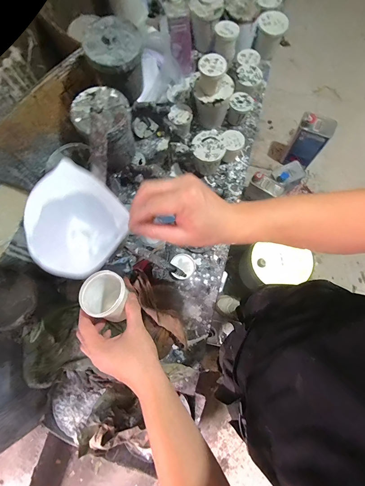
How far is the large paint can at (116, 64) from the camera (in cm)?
51.3
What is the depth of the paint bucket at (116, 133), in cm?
46.5
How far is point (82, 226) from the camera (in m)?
0.266
